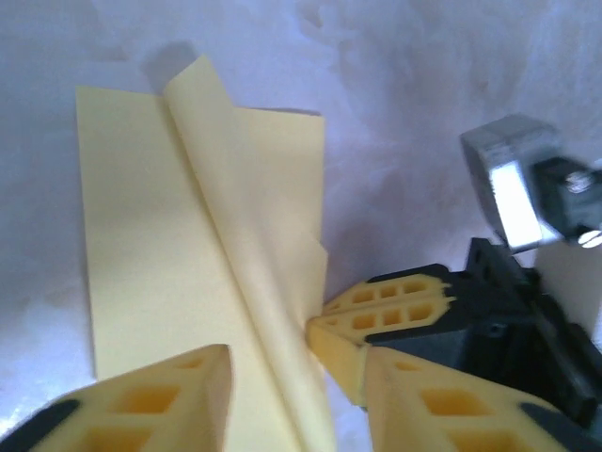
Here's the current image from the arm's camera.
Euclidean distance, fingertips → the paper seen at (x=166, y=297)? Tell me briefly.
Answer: Straight-line range from the fingertips to the paper seen at (x=166, y=297): 6.1 centimetres.
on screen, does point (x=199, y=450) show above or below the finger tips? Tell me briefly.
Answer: Point (x=199, y=450) appears below the finger tips in the image.
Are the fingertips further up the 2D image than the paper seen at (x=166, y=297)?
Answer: No.
